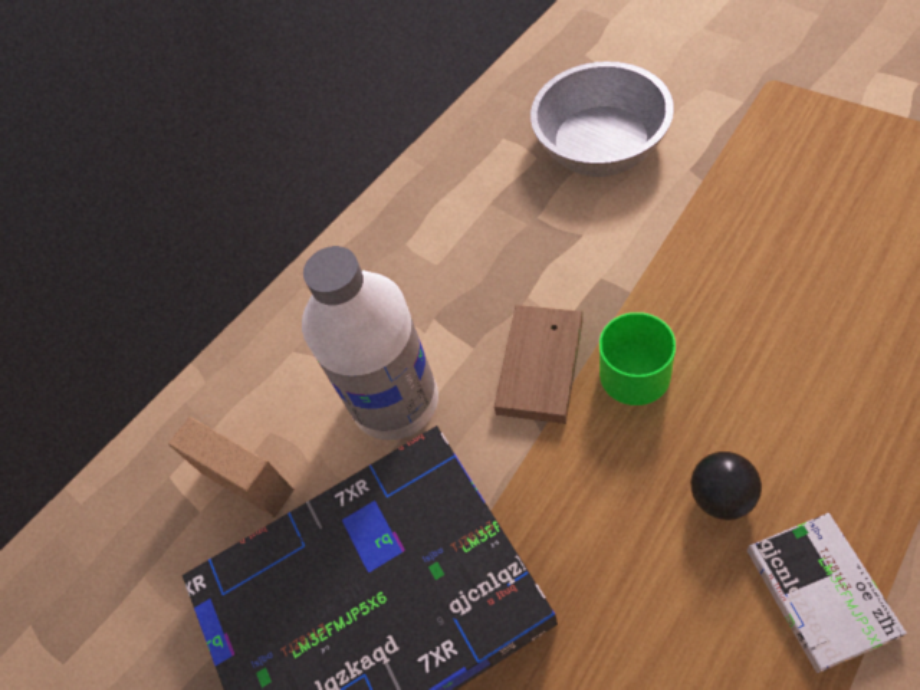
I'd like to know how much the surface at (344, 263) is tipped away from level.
0 deg
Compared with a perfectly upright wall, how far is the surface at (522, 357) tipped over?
90 deg
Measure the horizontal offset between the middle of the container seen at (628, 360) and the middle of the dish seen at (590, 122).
0.217 m
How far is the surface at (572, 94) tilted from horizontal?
64 deg
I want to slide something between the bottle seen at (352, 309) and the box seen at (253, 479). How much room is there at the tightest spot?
0.059 m
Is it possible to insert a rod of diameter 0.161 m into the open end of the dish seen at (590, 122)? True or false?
false
